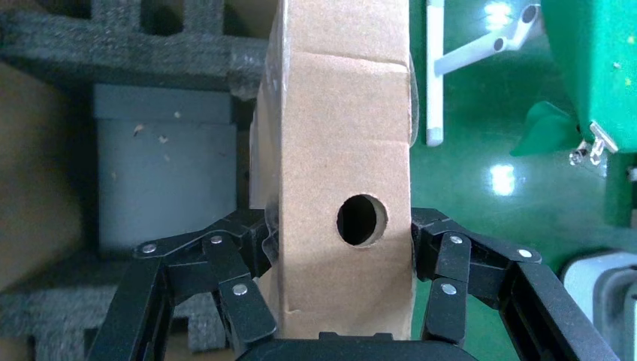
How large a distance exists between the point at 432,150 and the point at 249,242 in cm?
112.2

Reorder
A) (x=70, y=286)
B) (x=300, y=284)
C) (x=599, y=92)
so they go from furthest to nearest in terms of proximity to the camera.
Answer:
(x=599, y=92) → (x=70, y=286) → (x=300, y=284)

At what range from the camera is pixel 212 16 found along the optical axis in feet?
1.11

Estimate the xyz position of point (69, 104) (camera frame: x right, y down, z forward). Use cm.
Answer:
(-29.8, -9.4, 38.5)

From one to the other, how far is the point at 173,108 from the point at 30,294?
0.797ft

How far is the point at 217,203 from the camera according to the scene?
45.4cm

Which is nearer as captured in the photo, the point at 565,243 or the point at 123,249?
the point at 123,249

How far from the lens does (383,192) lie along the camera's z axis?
12.2 cm

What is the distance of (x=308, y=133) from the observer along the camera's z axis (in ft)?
0.38

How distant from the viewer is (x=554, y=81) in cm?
126.9

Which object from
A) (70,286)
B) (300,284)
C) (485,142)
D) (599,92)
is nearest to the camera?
(300,284)

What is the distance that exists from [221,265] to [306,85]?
0.218 feet

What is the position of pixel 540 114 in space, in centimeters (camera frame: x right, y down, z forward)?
(44.3, -14.0, 65.4)

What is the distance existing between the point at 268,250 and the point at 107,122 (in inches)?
15.18

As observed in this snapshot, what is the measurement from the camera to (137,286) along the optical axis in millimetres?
87

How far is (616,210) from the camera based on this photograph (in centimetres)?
144.9

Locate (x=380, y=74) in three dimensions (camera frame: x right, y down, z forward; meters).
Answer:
(0.022, -0.041, 0.122)

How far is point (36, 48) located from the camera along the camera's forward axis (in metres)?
0.30

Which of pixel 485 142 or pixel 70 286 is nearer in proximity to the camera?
pixel 70 286

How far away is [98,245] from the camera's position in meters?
0.42

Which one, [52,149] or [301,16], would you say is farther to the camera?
[52,149]

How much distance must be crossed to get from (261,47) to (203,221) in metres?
0.24

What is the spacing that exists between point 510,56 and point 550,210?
2.132 feet
